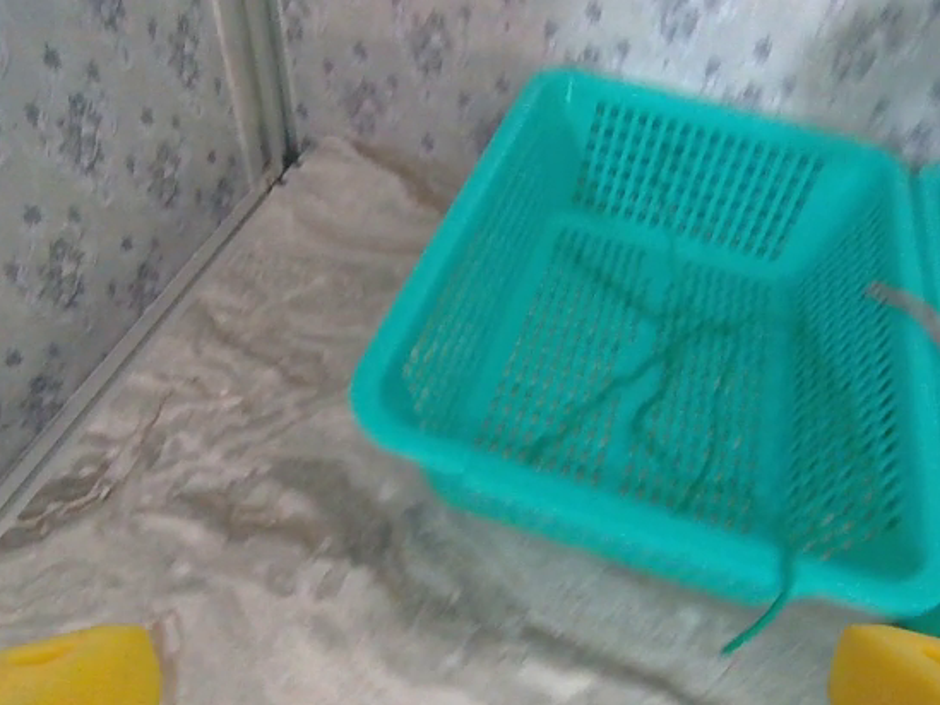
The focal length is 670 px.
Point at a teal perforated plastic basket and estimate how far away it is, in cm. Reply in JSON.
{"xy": [636, 360], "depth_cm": 45.6}
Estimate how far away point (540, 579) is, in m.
0.360
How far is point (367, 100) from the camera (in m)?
0.554
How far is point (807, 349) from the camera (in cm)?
43.9
